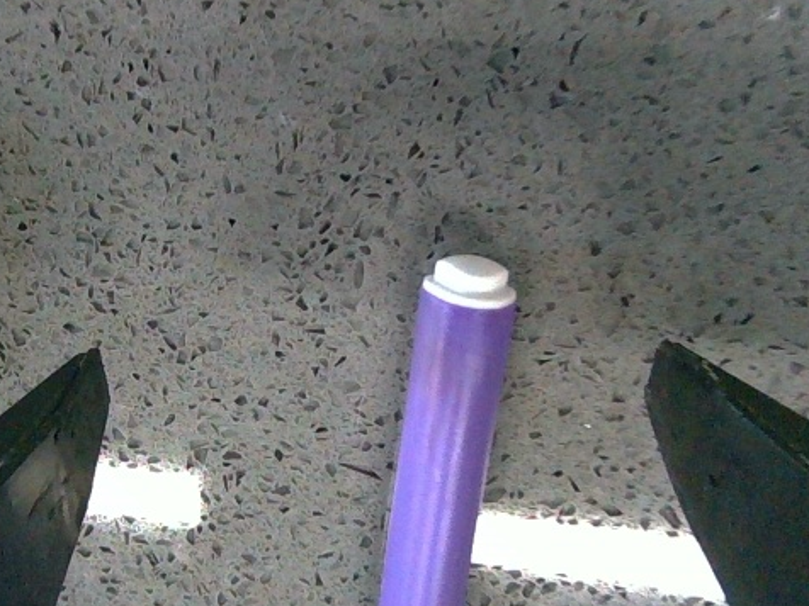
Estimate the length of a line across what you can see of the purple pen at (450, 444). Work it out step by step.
Real size ≈ 1.5 cm
Edges: (401, 437), (491, 450)
Size in the image = √((491 − 401)² + (450 − 437)²) = 91 px
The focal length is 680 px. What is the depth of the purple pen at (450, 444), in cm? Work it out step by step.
Depth = focal length × real size ÷ size in the image = 680 × 1.5 ÷ 91 = 11.2 cm
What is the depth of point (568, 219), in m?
0.113
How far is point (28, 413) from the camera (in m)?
0.079
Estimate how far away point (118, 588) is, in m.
0.139
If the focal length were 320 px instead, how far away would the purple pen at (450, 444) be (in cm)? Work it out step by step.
Depth = focal length × real size ÷ size in the image = 320 × 1.5 ÷ 91 = 5.3 cm
